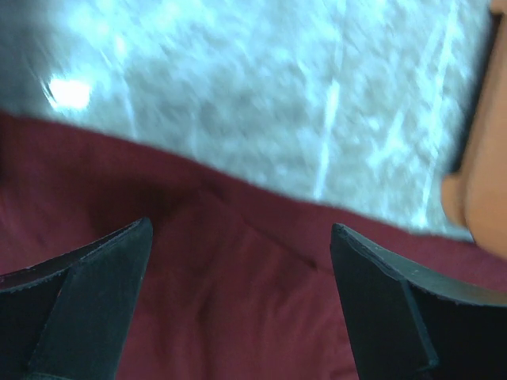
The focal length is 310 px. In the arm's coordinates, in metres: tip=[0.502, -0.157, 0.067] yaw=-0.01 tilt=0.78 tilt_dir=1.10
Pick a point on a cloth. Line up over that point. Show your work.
Cloth: at (238, 302)
Going straight down, the gripper lands at: (214, 208)
Gap right in the image ≈ 0.018 m
Gap up in the image ≈ -0.071 m
Image right, in the arm's axes = (cos(yaw), sin(yaw)) = (cos(-0.01), sin(-0.01)) = (1.000, -0.010)
Image up, in the arm's axes = (-sin(yaw), cos(yaw)) = (0.010, 1.000)
Move = gap right × image right + gap up × image up = 0.018 × (1.000, -0.010) + (-0.071) × (0.010, 1.000) = (0.017, -0.071) m
Goal = tip + move = (0.502, -0.157) + (0.017, -0.071) = (0.519, -0.228) m
Length of the move = √(0.017² + (-0.071)²) = 0.073 m
Already lined up (within 0.02 m)? 0.073 ≥ 0.02, so no
